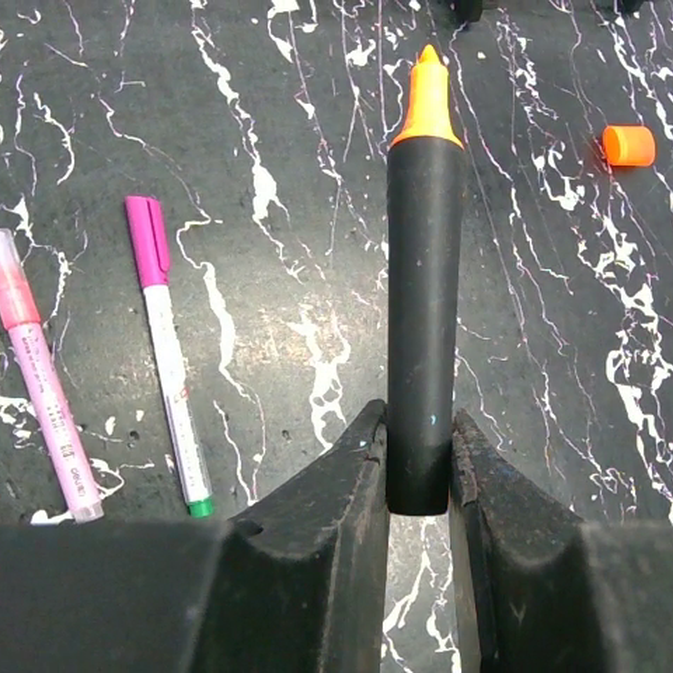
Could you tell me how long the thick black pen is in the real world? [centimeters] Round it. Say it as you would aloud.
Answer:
ten centimetres
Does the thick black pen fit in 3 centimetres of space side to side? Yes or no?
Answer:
yes
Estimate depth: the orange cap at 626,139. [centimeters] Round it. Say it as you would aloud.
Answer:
thirty-nine centimetres
